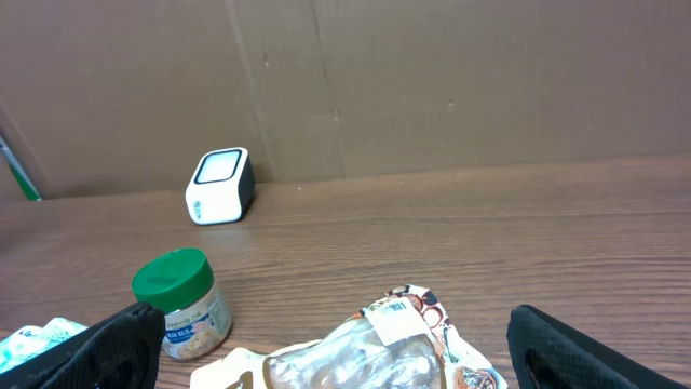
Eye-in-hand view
Which direction, right or left, gets the jar over to the snack bag @ 396,347?
a. left b. right
Answer: b.
To widen the gap from the snack bag @ 396,347, which vertical direction should the gripper move in the picture?
a. down b. up
Answer: b.
For reaching the snack bag @ 396,347, does the jar go up or down in the picture?
a. down b. up
Answer: a.
